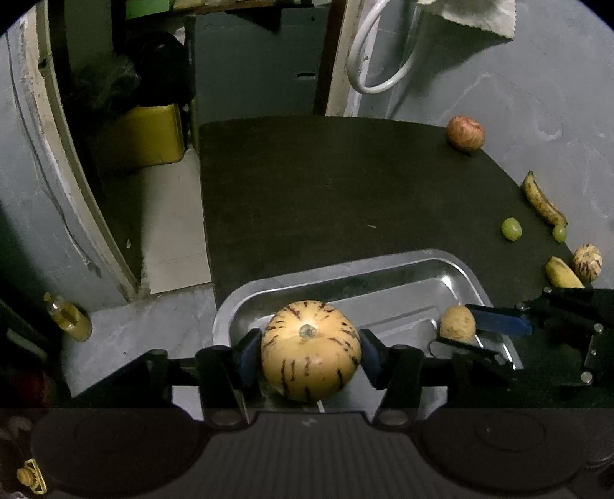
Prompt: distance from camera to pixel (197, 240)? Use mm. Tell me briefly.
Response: Estimated at 1138mm.

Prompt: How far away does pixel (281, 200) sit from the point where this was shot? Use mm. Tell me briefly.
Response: It's roughly 258mm from the lens.

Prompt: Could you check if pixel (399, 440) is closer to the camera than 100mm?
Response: yes

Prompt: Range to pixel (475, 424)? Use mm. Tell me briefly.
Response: I'd estimate 50mm.

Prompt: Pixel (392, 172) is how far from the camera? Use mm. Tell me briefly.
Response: Its depth is about 315mm.

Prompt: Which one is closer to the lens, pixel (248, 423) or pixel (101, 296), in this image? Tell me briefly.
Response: Should be pixel (248, 423).

